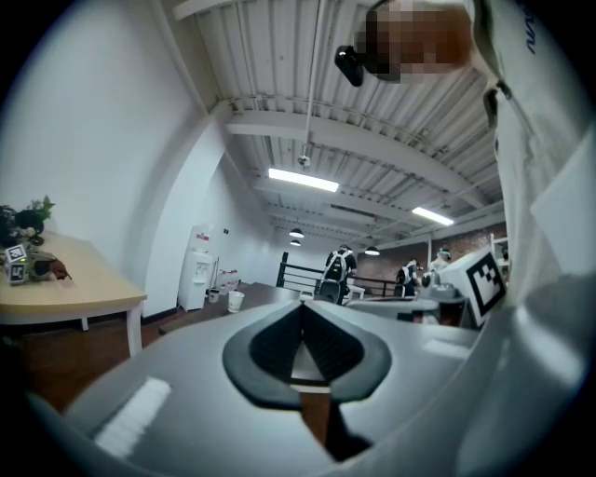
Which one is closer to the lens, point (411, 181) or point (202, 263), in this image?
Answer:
point (202, 263)
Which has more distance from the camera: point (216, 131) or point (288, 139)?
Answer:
point (288, 139)
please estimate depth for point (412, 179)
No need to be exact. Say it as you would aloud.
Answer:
two hundred sixteen centimetres
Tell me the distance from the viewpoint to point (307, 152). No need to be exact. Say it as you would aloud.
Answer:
two hundred twenty-six centimetres
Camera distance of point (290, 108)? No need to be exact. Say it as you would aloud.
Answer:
one hundred fifty centimetres
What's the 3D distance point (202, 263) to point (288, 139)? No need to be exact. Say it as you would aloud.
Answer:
two hundred thirty-two centimetres
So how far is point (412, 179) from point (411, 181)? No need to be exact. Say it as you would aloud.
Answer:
six centimetres
